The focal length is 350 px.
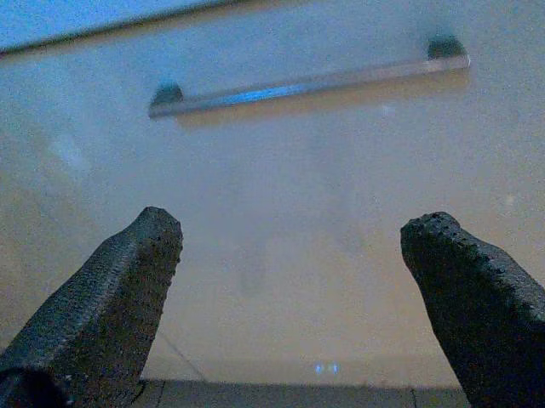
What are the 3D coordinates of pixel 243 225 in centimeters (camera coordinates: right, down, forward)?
(-2.6, 2.3, 31.3)

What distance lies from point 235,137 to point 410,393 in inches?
26.49

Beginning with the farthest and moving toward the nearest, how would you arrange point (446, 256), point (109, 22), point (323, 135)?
point (323, 135)
point (109, 22)
point (446, 256)

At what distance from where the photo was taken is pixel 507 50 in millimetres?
189

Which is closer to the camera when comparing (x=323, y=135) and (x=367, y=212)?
(x=323, y=135)

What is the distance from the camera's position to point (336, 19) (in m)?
0.182

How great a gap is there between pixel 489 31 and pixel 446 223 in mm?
152

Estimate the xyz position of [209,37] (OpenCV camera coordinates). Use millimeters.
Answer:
(-36, -92, 194)

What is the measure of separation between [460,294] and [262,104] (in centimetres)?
17.2

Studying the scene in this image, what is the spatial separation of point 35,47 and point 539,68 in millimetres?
297

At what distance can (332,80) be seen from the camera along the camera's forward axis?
20.3cm

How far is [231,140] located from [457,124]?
152mm

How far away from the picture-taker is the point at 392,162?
0.248 m

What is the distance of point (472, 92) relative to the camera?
20.6cm

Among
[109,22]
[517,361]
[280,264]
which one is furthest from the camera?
[280,264]

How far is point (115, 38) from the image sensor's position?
19.9cm

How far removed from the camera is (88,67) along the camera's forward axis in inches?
8.44

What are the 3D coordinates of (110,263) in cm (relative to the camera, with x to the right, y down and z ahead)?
(-3.3, 1.3, 7.0)

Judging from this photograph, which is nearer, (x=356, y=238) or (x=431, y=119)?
(x=431, y=119)

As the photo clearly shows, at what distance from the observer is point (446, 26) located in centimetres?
18.2

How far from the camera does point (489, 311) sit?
0.222 ft

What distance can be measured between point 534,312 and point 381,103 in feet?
0.576

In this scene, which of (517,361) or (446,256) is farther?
(446,256)
